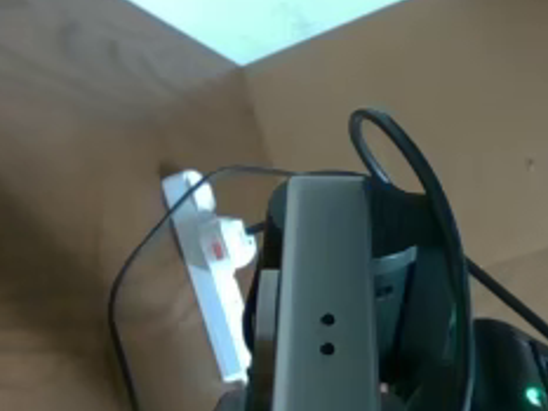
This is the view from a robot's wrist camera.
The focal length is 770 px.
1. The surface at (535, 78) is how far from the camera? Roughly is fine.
1027mm, roughly.
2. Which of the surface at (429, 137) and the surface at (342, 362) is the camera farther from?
That would be the surface at (429, 137).
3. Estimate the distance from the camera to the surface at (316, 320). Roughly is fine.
87mm from the camera.
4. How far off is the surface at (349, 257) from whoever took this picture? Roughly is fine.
About 95mm from the camera.
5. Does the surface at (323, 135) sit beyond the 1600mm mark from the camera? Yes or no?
No.
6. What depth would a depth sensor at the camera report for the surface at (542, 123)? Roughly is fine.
The depth is 1024mm.
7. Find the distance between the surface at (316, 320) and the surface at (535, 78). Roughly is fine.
Roughly 1024mm in a straight line.
